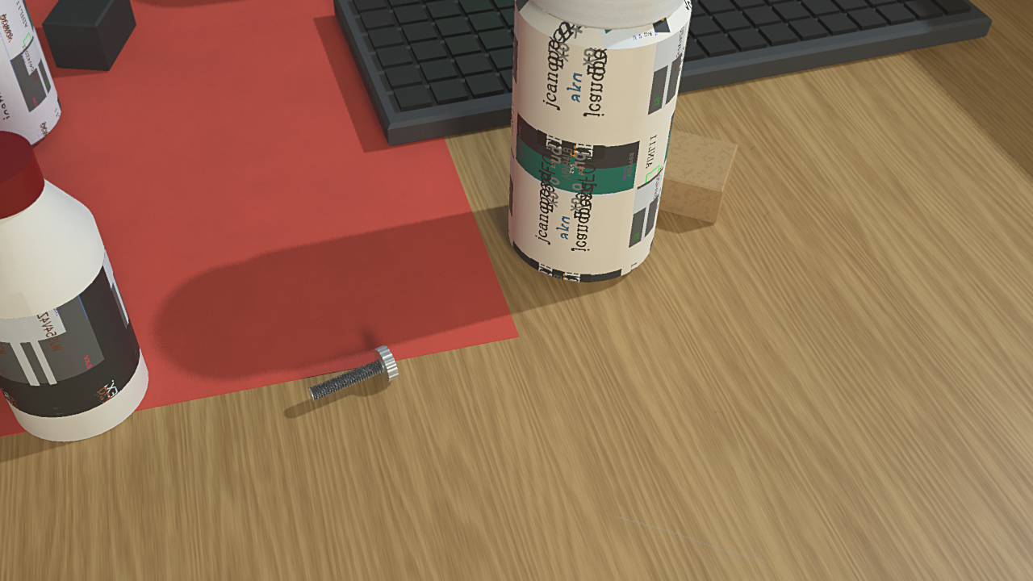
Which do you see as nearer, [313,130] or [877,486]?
[877,486]

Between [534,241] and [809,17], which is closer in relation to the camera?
[534,241]

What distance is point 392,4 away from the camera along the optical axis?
23.07 inches

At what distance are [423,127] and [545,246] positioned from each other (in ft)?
0.377

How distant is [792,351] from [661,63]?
137mm

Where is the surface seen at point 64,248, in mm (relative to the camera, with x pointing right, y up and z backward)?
(-149, 14, -344)

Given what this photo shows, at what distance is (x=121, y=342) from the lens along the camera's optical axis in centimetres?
38.4

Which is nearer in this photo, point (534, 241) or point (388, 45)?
point (534, 241)

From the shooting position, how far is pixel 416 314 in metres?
0.444

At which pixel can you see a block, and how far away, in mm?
(88, 32), 544 mm

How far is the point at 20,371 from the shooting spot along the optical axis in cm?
36.4

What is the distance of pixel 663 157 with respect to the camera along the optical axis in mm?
426

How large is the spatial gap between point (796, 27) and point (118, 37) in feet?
1.230

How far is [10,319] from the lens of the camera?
345mm

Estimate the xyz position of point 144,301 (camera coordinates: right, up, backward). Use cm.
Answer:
(-15.9, -0.5, -44.5)

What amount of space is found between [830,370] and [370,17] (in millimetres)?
316

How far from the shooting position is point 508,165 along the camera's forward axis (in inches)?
20.33

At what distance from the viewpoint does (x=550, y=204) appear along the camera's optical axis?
42.6 centimetres
